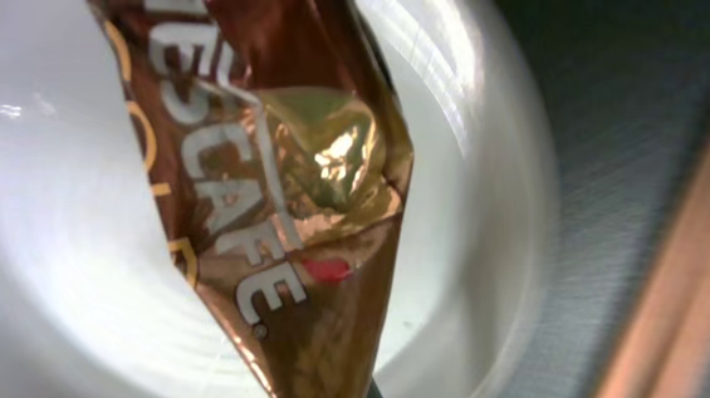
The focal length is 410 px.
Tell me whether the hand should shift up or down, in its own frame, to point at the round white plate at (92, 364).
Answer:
down
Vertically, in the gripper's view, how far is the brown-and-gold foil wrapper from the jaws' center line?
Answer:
up by 2.2 in
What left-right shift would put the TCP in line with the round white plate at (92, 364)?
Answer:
left by 3.4 in
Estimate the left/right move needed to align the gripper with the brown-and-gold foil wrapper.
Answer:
left by 0.7 in
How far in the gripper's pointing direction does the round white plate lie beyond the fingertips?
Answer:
1.4 in
